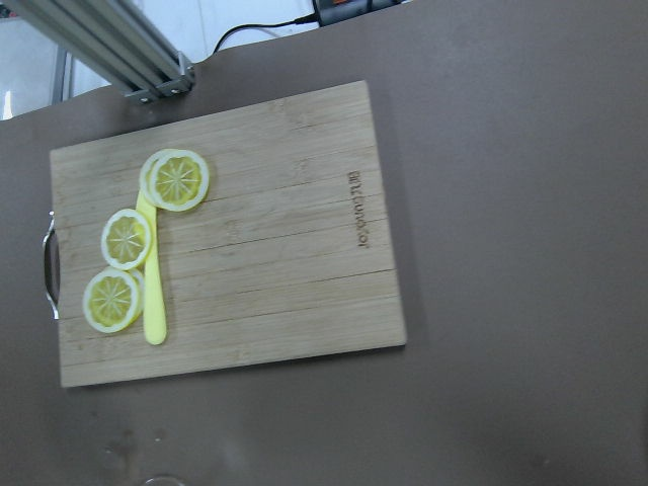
(1) Which one is more distant from the lens: the surface at x=225, y=403 or the surface at x=43, y=65?
Solution: the surface at x=43, y=65
(2) From the viewpoint of this shot, is the surface at x=208, y=329 under 0.23 m away?
Solution: no
(3) How far apart are the surface at x=208, y=329 and the surface at x=43, y=65 in real space, point to point?
Solution: roughly 0.439 m
(4) What's the z-distance of the surface at x=488, y=176 from the camera?
Solution: roughly 0.412 m
(5) What's the camera's distance to the surface at x=290, y=324?
Solution: roughly 0.416 m
(6) Find out if the surface at x=122, y=247 is farther than 0.8 m from the camera
Solution: no
(7) The surface at x=133, y=331 is less than 0.8 m from camera, true?
Solution: yes
